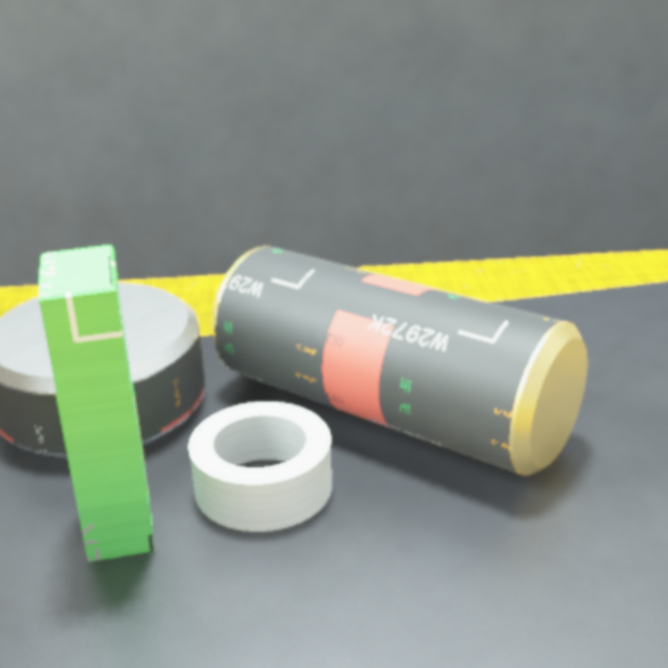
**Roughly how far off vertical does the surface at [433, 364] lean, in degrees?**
34°

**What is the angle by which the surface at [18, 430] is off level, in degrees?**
90°

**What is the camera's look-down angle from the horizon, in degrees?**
28°

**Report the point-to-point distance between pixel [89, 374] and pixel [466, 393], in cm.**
12 cm

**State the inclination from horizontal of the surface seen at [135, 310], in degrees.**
0°

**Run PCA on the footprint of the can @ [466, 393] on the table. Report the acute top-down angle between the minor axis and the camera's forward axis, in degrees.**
35°

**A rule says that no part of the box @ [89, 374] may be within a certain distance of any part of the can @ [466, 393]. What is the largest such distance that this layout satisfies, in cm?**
6 cm

